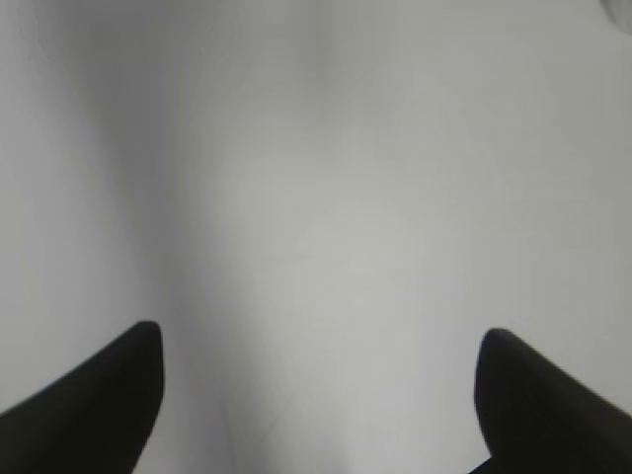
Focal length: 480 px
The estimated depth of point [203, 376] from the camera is 296 mm.
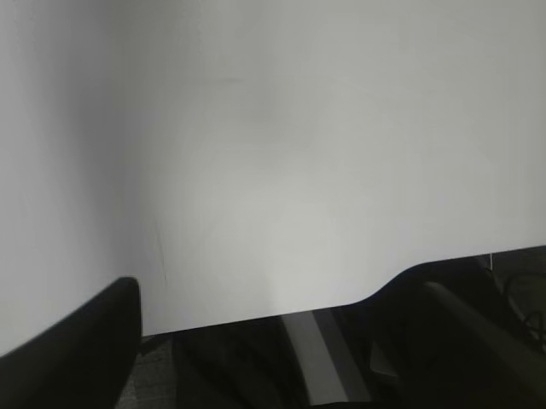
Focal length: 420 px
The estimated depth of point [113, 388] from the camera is 102 mm.
